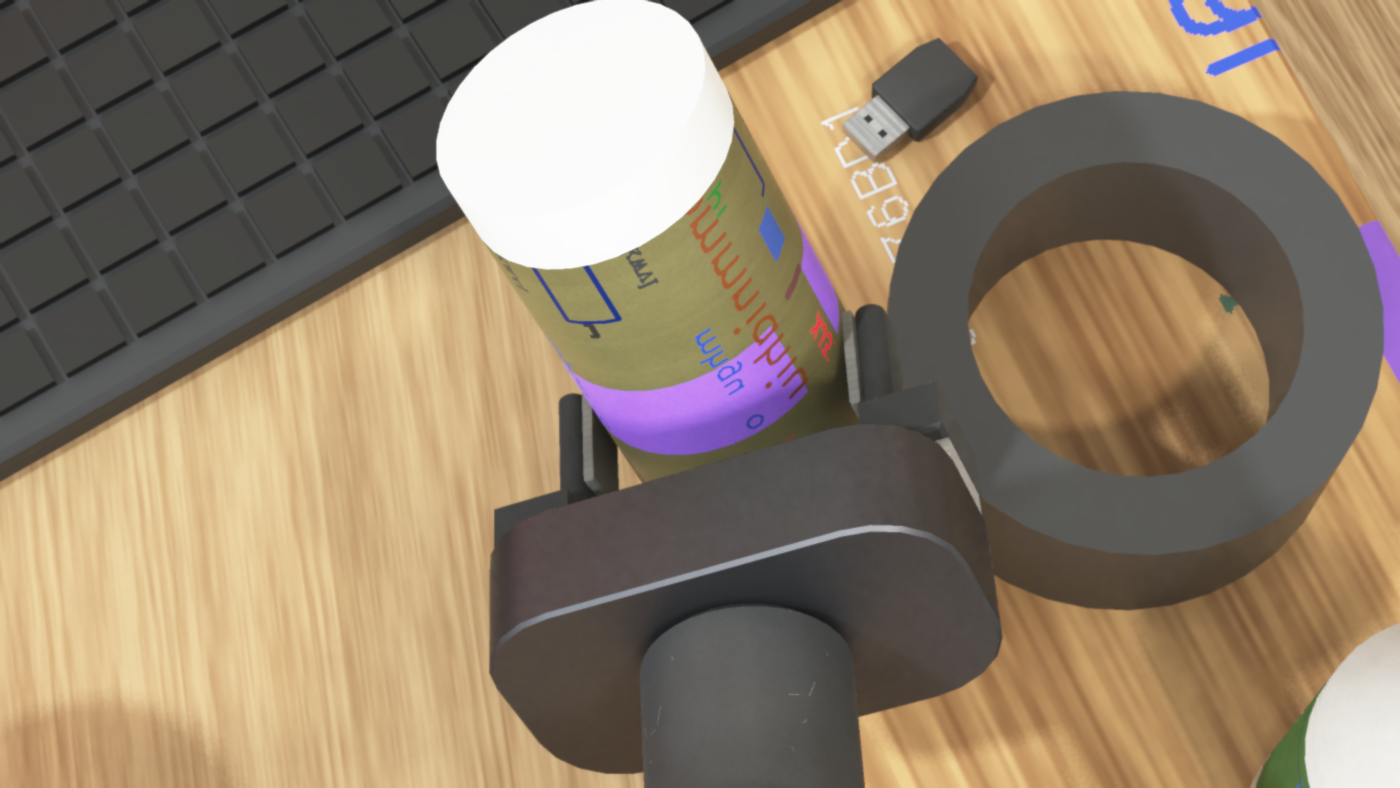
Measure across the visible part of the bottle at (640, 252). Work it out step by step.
Actual size ≈ 5.4 cm
Opposite edges: (530, 313), (775, 179)
Size in the image = sqrt((775 - 530)^2 + (313 - 179)^2) = 279 px
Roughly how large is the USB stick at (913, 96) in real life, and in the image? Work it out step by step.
Actual size ≈ 3.4 cm
Opposite edges: (856, 145), (959, 59)
Size in the image = sqrt((959 - 856)^2 + (145 - 59)^2) = 134 px
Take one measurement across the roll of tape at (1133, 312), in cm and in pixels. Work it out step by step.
Actual size ≈ 11.8 cm
Opposite edges: (1034, 108), (1256, 566)
Size in the image = sqrt((1256 - 1034)^2 + (566 - 108)^2) = 509 px
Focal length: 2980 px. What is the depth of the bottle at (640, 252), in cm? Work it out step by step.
Depth = focal length * actual size / size in the image = 2980 * 5.4 / 279 = 57.7 cm
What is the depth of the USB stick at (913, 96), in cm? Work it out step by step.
Depth = focal length * actual size / size in the image = 2980 * 3.4 / 134 = 75.6 cm
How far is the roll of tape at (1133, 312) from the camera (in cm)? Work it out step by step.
Depth = focal length * actual size / size in the image = 2980 * 11.8 / 509 = 69.1 cm
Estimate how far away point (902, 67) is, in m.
0.74
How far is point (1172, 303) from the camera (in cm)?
72.6
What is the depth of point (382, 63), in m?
0.73
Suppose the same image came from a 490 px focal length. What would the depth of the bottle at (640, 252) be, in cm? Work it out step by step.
Depth = focal length * actual size / size in the image = 490 * 5.4 / 279 = 9.5 cm
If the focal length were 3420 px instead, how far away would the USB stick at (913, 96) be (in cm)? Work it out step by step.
Depth = focal length * actual size / size in the image = 3420 * 3.4 / 134 = 86.8 cm
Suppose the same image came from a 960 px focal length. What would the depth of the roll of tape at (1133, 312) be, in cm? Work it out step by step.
Depth = focal length * actual size / size in the image = 960 * 11.8 / 509 = 22.3 cm
